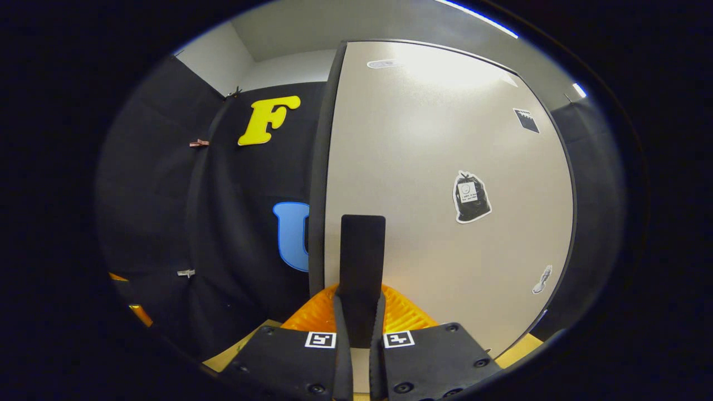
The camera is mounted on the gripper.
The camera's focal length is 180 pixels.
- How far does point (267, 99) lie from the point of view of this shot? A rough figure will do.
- 25 inches
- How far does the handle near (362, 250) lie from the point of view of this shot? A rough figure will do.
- 4 inches
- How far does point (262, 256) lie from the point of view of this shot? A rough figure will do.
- 23 inches
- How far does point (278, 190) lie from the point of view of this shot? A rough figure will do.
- 24 inches
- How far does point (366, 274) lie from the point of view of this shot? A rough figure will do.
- 4 inches
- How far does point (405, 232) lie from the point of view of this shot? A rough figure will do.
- 5 inches
